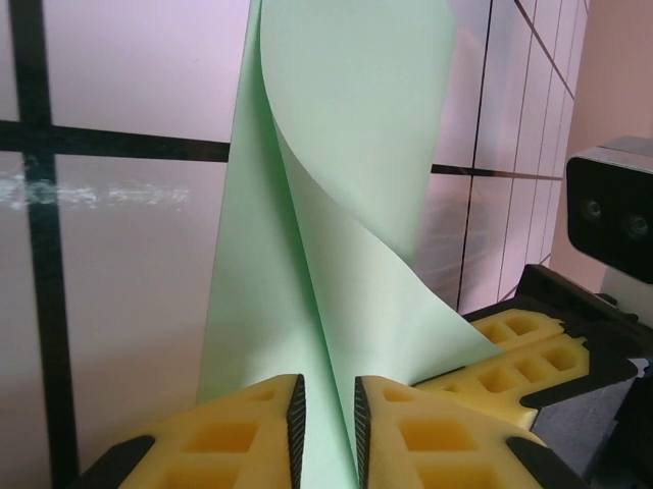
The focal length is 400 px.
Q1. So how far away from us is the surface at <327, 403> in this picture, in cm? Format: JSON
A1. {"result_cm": 12.9}

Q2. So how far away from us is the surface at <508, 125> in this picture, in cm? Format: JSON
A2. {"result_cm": 26.2}

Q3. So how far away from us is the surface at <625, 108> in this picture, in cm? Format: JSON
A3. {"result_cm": 52.6}

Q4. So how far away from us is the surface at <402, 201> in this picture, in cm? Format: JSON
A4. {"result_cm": 15.1}

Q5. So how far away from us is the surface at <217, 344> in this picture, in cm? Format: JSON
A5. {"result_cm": 8.8}

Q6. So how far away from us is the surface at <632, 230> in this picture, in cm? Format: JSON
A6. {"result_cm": 13.5}

